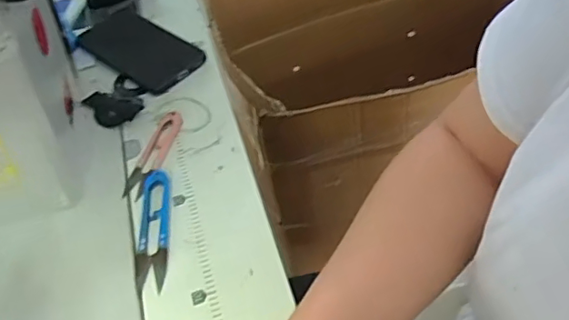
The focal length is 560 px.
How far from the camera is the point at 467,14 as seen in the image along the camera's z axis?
4.298 feet

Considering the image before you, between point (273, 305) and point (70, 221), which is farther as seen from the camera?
point (70, 221)

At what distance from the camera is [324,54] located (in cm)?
133.1

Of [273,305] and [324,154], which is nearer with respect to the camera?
[273,305]

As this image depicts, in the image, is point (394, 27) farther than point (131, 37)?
Yes

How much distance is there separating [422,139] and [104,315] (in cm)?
26.8

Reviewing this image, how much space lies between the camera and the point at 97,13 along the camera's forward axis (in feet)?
2.281

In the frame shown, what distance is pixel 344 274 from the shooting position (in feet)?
1.075

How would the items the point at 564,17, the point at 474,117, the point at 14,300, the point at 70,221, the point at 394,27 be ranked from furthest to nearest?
1. the point at 394,27
2. the point at 70,221
3. the point at 14,300
4. the point at 474,117
5. the point at 564,17

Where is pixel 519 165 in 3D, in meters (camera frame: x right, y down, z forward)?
(0.122, 0.003, 0.290)

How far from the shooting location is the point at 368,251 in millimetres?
339

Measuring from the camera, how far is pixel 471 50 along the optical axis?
1346mm

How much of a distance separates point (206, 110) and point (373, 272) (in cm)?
28.1

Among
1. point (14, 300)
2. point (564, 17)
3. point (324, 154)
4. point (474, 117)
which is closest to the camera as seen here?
point (564, 17)

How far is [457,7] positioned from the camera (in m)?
1.298

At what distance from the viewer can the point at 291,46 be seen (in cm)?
128.6

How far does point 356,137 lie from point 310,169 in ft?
0.269

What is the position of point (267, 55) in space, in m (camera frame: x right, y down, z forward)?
(-0.039, -0.239, 1.280)

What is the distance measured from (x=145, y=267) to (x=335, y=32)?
0.962m

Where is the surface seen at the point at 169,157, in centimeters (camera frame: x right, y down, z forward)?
(-10.8, -0.2, 52.2)

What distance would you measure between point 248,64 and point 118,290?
2.954ft

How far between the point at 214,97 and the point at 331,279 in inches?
11.07

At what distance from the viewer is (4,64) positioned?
37.8 cm
